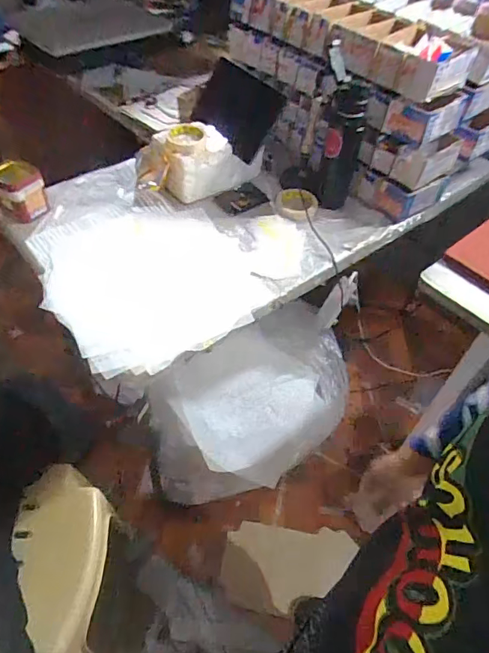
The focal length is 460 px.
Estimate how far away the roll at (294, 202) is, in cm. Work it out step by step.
Edges: (274, 204), (318, 204)
True size: about 10.3 cm
Size in pixels = 318 - 274 = 44 px
Depth = focal length * true size / size in pixels = 460 * 10.3 / 44 = 107.7 cm
